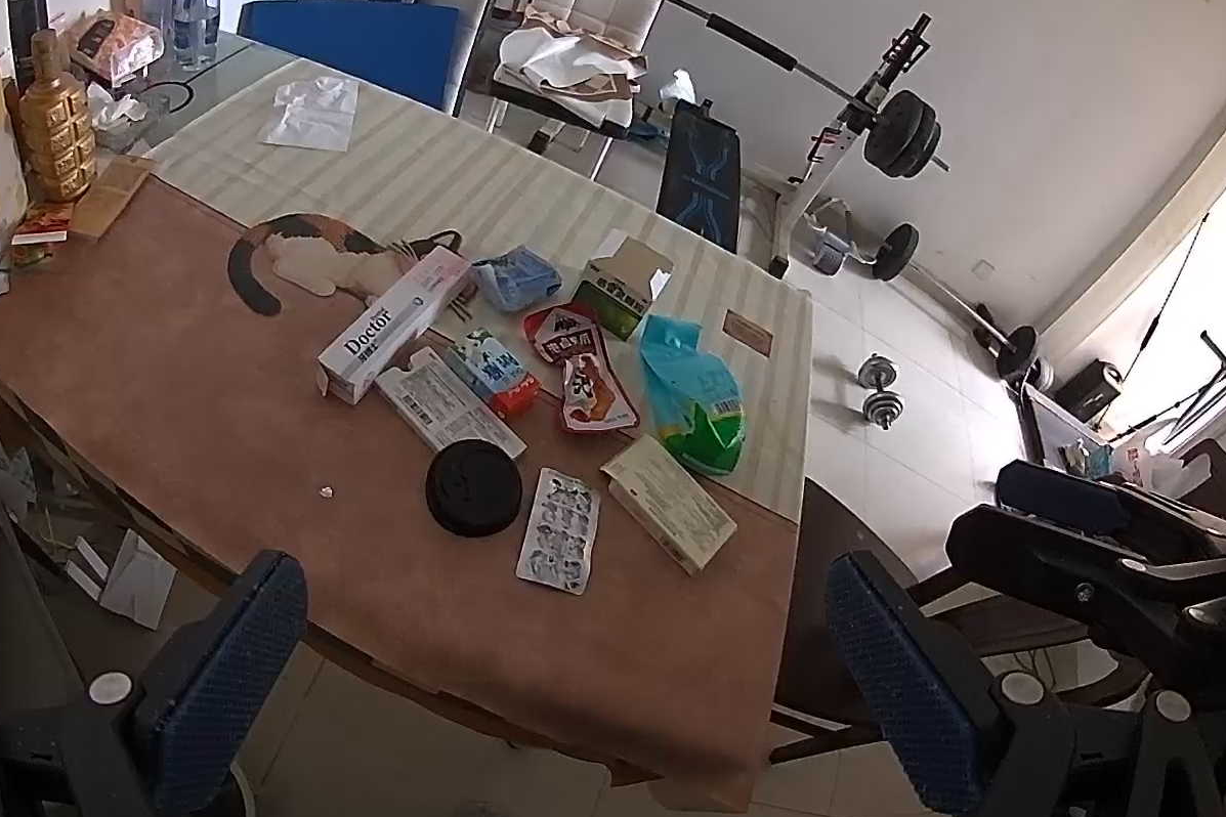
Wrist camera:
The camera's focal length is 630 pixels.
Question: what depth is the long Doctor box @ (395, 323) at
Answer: Roughly 0.582 m from the viewpoint.

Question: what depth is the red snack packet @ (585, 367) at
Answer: Roughly 0.651 m from the viewpoint.

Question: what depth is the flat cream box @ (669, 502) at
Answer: Roughly 0.576 m from the viewpoint.

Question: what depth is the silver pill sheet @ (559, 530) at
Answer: Roughly 0.540 m from the viewpoint.

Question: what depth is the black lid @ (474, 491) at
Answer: Roughly 0.526 m from the viewpoint.

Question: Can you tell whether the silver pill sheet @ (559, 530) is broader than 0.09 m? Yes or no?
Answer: No.

